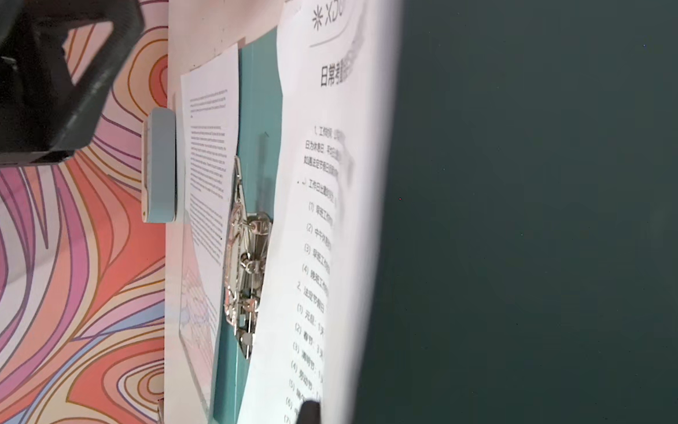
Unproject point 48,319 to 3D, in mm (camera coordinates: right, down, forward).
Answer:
(-471, 162, 609)

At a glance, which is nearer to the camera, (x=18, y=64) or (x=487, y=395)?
(x=487, y=395)

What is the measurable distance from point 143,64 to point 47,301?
39.7 centimetres

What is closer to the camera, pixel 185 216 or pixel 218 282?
pixel 218 282

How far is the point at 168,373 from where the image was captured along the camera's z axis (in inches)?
23.37

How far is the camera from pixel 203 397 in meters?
0.384

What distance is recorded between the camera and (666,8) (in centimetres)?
7.2

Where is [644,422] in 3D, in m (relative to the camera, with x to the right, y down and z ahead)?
(0.057, 0.037, 0.077)

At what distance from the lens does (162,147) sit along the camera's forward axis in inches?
20.70

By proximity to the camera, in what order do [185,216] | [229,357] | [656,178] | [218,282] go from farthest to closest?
[185,216] → [218,282] → [229,357] → [656,178]

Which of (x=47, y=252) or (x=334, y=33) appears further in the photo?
(x=47, y=252)

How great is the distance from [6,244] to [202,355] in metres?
0.424

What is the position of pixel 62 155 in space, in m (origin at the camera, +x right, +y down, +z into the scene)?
(-0.142, -0.027, 0.190)

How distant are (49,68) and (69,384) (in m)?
0.651

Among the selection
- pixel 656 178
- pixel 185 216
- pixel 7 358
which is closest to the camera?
pixel 656 178

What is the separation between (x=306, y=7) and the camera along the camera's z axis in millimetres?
186

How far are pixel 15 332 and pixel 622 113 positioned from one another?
78.5 centimetres

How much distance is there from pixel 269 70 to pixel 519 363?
196 mm

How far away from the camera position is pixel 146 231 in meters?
0.671

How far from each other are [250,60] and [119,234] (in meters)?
0.519

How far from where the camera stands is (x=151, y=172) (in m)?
0.515

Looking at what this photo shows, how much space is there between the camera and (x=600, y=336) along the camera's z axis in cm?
8.3

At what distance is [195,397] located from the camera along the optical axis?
0.421 m
